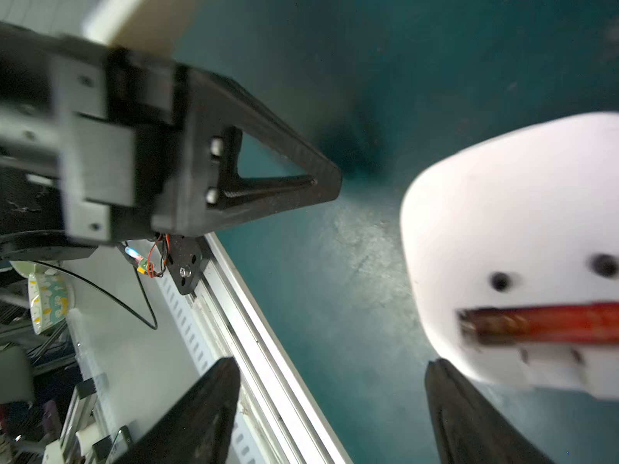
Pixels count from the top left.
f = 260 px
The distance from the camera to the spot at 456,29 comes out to 13cm.
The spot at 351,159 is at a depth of 18cm.
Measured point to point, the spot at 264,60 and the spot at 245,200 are 16cm apart.
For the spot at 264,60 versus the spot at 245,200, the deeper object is the spot at 264,60.
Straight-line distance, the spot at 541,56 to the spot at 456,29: 4cm.
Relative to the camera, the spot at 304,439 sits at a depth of 21cm.
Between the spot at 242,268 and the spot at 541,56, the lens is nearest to the spot at 541,56.
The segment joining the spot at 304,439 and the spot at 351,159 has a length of 21cm.
